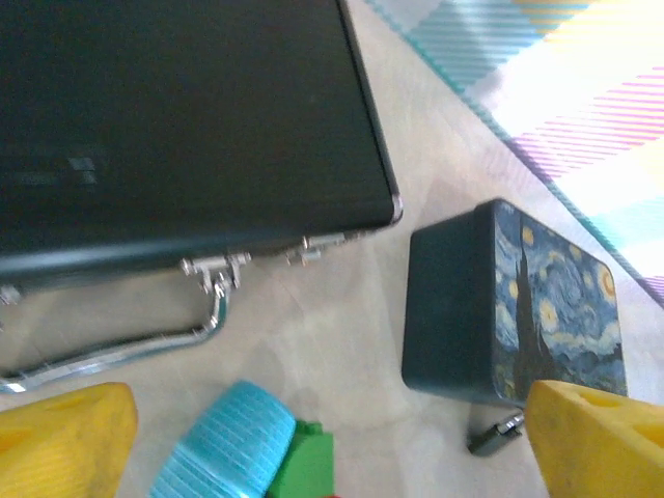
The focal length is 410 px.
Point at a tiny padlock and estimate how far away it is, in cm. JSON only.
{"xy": [495, 436], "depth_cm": 28.7}
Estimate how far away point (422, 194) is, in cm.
34.6
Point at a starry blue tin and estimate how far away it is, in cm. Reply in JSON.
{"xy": [560, 301], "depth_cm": 28.4}
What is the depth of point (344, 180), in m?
0.206
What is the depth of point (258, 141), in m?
0.181
